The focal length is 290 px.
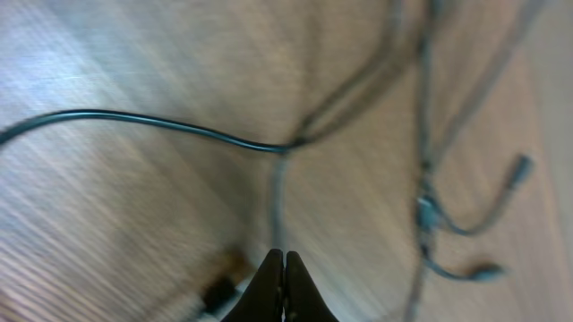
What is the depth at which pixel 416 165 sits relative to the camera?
0.198 meters

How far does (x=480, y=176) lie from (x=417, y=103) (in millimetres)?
99

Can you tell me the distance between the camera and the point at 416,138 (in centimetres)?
19.5

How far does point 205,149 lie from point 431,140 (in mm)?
155

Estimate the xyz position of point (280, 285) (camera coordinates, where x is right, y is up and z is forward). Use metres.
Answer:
(-0.002, -0.031, 0.073)

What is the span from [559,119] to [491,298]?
179 millimetres

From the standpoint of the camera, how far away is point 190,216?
131mm

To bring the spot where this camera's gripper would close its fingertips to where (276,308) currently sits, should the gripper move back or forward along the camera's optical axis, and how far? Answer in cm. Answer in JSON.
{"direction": "back", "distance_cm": 2.9}

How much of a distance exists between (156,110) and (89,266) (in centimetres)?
6.8

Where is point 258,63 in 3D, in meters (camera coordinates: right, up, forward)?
(-0.014, 0.047, 0.137)

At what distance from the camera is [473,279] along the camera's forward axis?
0.822 ft

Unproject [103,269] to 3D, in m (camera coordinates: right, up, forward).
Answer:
(-0.075, -0.044, 0.117)

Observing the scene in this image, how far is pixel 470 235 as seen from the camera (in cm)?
24.0

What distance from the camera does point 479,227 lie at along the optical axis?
245 millimetres

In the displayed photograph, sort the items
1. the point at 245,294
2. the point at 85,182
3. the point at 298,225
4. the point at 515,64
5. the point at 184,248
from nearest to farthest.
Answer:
the point at 245,294 → the point at 85,182 → the point at 184,248 → the point at 298,225 → the point at 515,64

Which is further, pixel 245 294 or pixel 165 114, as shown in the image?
pixel 165 114

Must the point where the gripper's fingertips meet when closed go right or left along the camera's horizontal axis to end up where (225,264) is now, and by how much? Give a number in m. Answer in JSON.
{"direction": "left", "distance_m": 0.029}

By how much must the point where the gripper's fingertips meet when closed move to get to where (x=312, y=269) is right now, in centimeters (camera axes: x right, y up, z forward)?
(1.5, -2.8, 7.1)

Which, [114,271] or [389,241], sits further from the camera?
[389,241]

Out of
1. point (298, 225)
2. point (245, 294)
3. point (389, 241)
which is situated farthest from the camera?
point (389, 241)

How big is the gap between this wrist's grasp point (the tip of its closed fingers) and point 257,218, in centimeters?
5.4

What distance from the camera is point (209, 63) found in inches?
4.99

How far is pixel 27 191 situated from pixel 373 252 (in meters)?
0.179

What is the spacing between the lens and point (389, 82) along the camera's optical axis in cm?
17.7

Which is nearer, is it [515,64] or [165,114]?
[165,114]

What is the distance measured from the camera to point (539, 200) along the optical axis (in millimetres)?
291

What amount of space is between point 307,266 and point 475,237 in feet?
0.551
